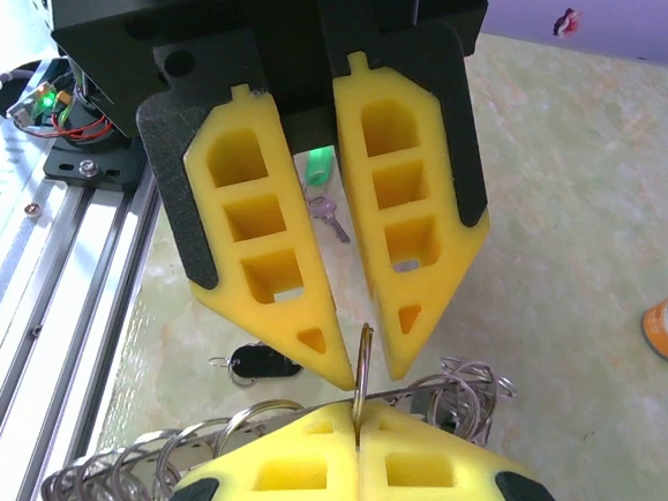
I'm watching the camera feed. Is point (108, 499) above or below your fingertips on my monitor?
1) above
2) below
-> 2
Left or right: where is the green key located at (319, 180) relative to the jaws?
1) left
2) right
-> 1
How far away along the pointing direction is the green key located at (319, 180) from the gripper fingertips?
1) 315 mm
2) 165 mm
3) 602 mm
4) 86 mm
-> 1
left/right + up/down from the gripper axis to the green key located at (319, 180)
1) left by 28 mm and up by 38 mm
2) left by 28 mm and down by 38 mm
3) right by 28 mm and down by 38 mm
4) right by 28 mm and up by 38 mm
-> 2
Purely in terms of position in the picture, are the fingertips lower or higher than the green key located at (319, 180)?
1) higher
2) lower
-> 2
